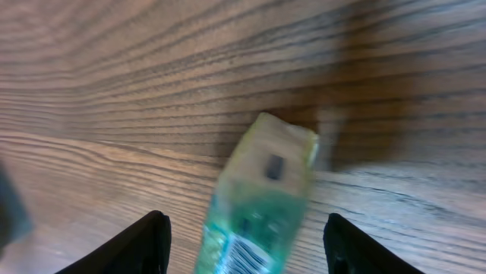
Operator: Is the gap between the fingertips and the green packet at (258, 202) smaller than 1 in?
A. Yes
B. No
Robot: A
